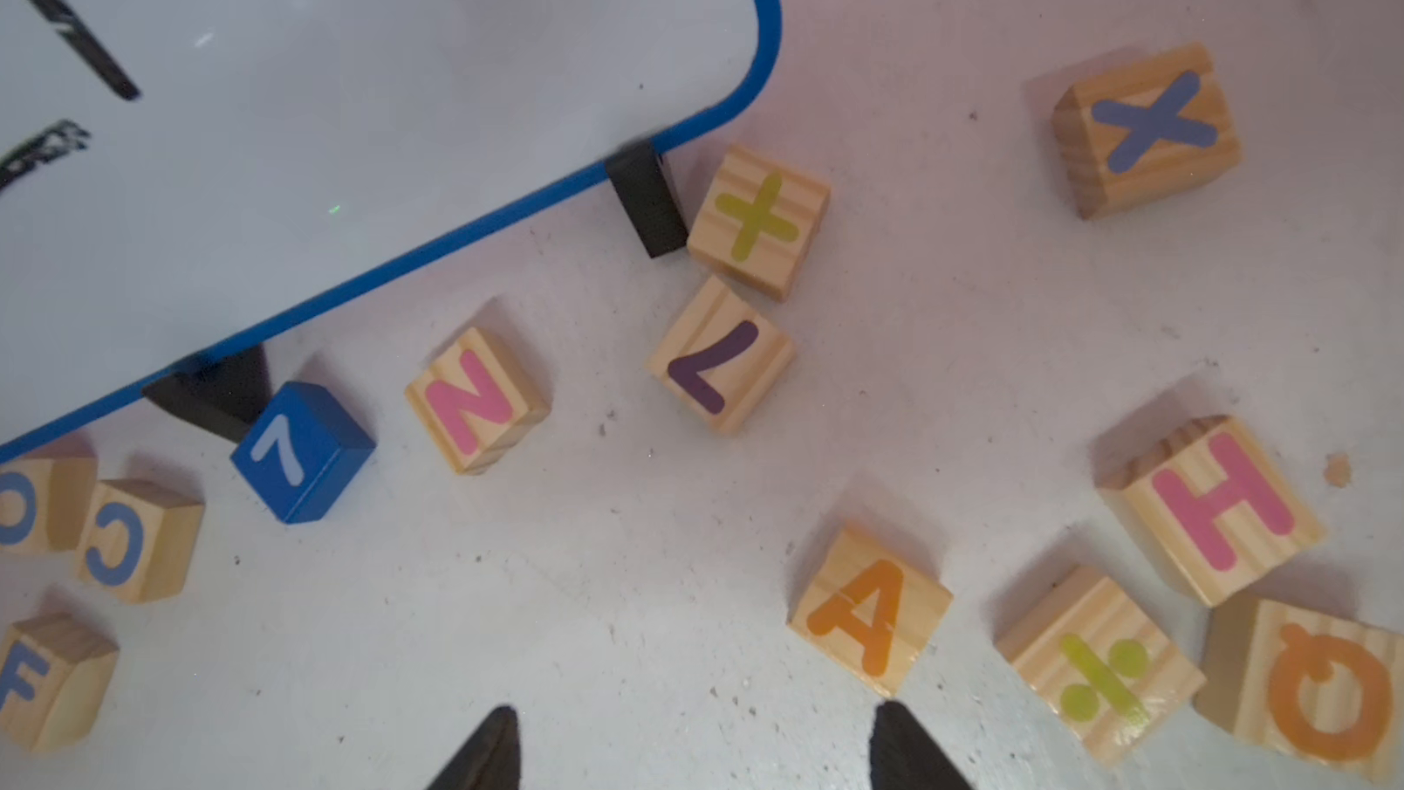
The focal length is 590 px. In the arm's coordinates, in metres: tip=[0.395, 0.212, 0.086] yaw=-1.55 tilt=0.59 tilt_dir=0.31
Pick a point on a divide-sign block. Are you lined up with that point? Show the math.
Divide-sign block: pixel (1099, 664)
Going straight down, the gripper lands at: (762, 619)
Gap right in the image ≈ 0.083 m
Gap up in the image ≈ -0.002 m
Image right, in the arm's axes = (cos(yaw), sin(yaw)) = (cos(-1.55), sin(-1.55)) = (0.021, -1.000)
Image up, in the arm's axes = (-sin(yaw), cos(yaw)) = (1.000, 0.021)
Move = gap right · image right + gap up · image up = 0.083 · (0.021, -1.000) + (-0.002) · (1.000, 0.021) = (0.000, -0.083) m
Target = tip + move = (0.395, 0.212) + (0.000, -0.083) = (0.395, 0.129) m
Distance to move = √(0.000² + (-0.083)²) = 0.083 m
Lined up (within 0.02 m)? 0.083 ≥ 0.02, so no
